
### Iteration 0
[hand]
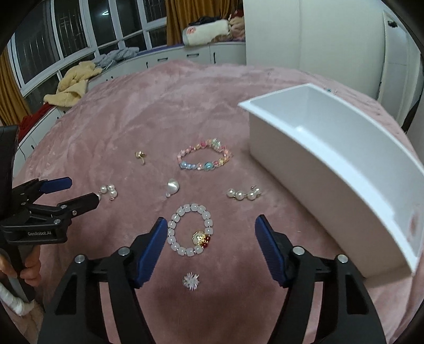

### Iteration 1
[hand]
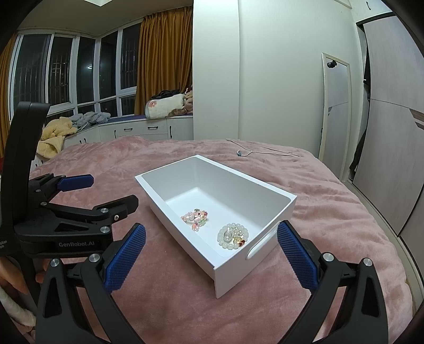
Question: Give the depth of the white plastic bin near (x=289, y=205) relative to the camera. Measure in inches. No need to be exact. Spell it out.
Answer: Nine inches

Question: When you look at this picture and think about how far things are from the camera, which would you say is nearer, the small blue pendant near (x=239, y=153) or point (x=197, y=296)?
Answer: Point (x=197, y=296)

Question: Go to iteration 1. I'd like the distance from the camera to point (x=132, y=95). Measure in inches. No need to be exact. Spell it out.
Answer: Eighty-four inches

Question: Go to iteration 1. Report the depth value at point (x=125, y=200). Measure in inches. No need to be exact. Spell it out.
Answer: Five inches

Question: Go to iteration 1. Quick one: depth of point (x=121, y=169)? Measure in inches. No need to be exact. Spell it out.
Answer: Twenty-one inches

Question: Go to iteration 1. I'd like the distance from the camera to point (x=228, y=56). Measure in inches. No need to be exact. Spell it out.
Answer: Forty-one inches

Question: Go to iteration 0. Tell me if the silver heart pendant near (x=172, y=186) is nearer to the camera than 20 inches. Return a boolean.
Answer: True

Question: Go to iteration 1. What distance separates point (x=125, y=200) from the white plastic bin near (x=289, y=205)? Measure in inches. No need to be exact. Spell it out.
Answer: Nine inches

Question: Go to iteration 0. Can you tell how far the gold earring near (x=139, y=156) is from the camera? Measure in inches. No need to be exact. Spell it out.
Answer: Ten inches

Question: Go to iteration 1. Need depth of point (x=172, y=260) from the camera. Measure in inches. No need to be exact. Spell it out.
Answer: Ten inches

